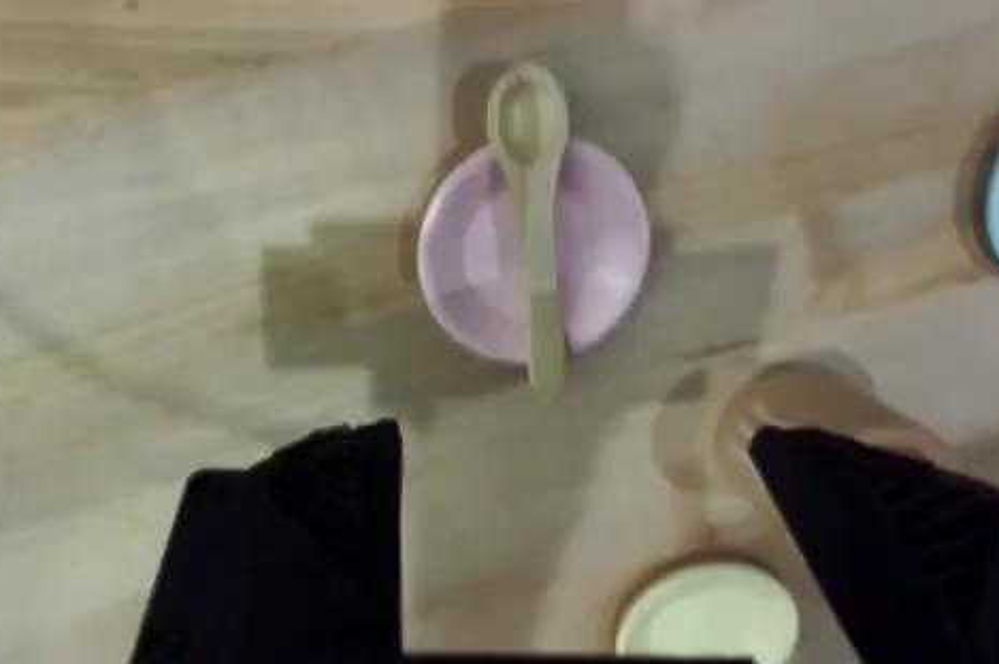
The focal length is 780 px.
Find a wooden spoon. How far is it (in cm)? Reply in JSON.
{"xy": [533, 213], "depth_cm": 25.6}
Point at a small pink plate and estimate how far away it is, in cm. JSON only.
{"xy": [473, 269], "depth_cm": 27.0}
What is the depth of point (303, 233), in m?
0.267
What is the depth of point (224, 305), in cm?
27.5
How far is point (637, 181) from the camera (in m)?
0.268
